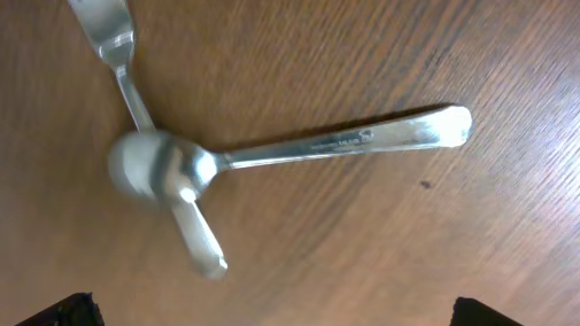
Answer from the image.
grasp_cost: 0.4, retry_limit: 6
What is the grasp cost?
0.4
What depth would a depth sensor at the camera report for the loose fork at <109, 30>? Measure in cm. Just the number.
18.4
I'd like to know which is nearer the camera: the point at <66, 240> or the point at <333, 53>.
point at <333, 53>
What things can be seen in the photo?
A metal spoon, a metal fork, a brown wooden surface and two dark gripper tips at the bottom corners.
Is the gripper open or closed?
open
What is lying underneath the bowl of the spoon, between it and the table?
the fork
